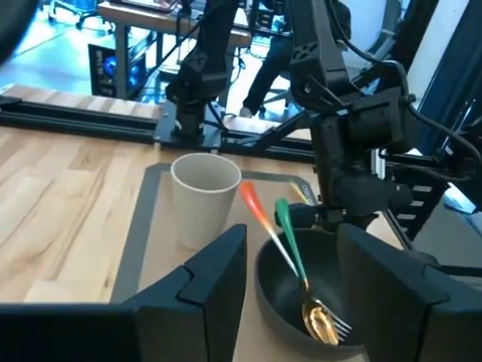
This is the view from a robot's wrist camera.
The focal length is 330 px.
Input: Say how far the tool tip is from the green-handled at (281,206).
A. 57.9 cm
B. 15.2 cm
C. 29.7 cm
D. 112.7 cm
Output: C.
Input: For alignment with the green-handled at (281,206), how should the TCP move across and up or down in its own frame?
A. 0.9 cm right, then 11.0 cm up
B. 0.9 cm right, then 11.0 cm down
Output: B.
